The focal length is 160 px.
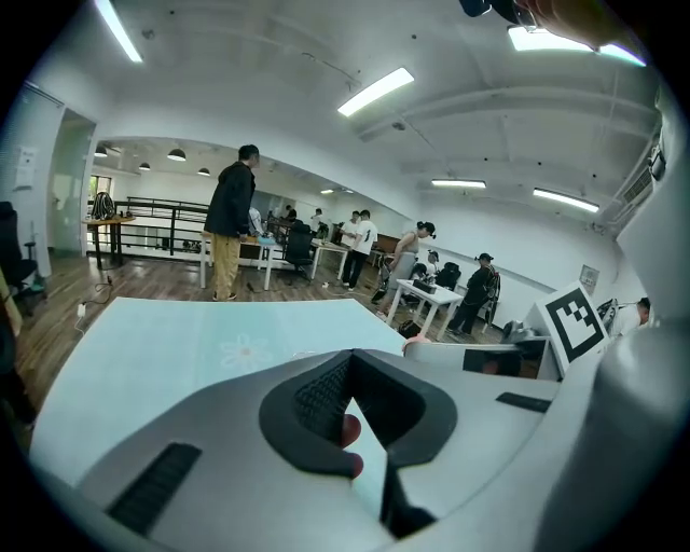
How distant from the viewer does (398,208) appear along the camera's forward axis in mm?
4184

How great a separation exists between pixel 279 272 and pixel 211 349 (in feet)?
8.79

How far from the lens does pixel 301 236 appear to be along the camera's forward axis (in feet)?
9.25

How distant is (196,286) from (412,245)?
2833 mm

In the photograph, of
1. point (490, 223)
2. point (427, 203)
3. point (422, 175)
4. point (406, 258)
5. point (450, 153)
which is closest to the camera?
point (406, 258)

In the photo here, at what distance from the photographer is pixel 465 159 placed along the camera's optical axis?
2.41 metres

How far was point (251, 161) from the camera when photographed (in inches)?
50.00

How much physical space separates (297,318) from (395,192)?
434.3 cm

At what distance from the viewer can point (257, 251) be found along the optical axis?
2782 millimetres

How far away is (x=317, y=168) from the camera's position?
2731 mm

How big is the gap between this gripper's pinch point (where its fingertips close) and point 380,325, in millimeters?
685

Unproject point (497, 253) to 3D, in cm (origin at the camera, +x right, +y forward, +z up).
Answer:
(347.1, 294.8, 46.6)

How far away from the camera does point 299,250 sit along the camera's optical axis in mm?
2766

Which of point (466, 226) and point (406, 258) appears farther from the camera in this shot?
point (466, 226)

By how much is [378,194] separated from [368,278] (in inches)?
83.21

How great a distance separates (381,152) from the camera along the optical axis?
10.946 feet

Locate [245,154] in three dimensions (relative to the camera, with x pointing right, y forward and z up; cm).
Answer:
(-96.3, 121.1, 114.5)

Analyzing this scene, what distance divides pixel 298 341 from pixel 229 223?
4.199ft

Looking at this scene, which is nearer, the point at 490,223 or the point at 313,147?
the point at 313,147

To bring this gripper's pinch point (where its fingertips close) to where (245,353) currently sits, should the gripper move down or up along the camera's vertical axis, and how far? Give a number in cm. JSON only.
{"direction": "down", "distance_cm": 17.0}

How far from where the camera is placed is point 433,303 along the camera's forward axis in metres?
1.49

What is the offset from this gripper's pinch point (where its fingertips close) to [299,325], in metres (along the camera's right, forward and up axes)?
(-0.187, 0.486, -0.141)

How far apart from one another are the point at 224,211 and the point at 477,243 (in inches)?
187.27

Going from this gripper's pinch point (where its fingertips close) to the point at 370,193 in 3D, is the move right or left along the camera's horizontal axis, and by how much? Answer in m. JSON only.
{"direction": "right", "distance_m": 0.558}

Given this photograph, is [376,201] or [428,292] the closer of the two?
[428,292]

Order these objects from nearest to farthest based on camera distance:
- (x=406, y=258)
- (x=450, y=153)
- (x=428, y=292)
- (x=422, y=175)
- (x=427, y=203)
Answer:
1. (x=428, y=292)
2. (x=406, y=258)
3. (x=450, y=153)
4. (x=422, y=175)
5. (x=427, y=203)

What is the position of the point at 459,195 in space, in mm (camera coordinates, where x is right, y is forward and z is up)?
(3033, 3607, 2100)
